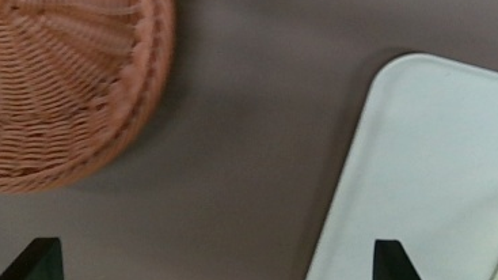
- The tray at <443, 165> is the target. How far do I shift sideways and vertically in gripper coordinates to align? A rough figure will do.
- Right: 15cm, then down: 6cm.
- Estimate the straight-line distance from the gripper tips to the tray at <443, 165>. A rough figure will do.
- 29cm.
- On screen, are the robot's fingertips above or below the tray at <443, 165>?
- Below.
